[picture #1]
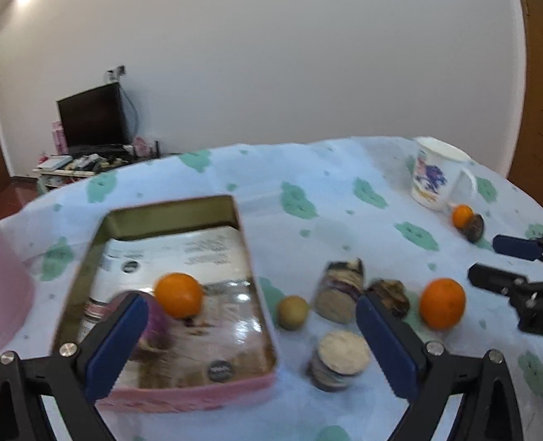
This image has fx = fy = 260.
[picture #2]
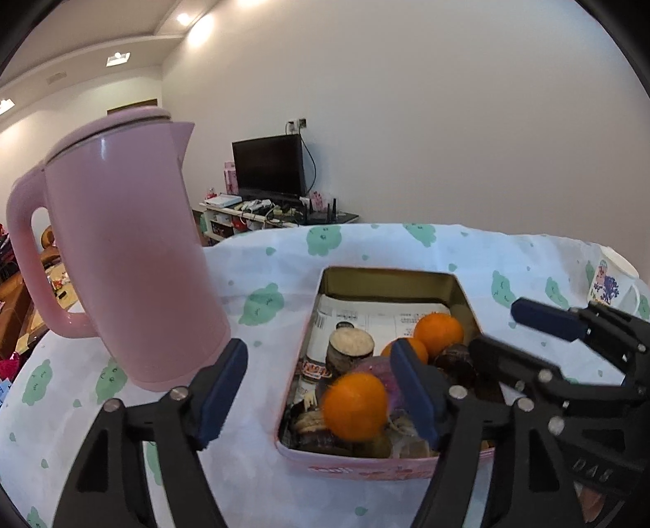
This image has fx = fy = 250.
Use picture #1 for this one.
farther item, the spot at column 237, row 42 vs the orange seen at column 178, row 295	the spot at column 237, row 42
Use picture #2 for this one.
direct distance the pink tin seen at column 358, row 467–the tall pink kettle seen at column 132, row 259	19.5 cm
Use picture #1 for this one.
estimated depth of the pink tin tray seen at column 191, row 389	10.4 cm
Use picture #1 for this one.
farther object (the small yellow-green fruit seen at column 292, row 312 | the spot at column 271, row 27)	the spot at column 271, row 27
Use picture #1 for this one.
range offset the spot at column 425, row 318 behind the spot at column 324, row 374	4.8 cm
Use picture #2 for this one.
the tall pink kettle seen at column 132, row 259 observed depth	13.8 cm
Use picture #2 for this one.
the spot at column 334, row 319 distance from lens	26.2 cm
